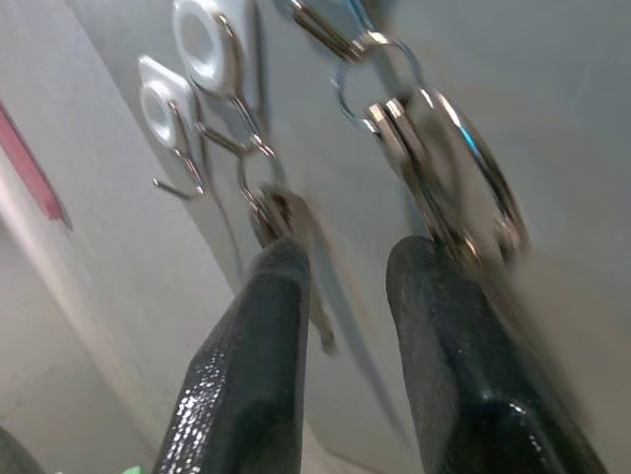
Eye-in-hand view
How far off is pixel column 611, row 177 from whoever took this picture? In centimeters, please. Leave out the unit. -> 6.9
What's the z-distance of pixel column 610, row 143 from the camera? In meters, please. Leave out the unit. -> 0.067
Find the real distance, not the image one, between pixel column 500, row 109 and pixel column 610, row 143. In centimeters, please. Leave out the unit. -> 1.8
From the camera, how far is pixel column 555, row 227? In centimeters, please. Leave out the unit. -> 7.9
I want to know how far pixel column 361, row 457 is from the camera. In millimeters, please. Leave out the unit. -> 211
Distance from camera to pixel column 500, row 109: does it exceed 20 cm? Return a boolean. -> False
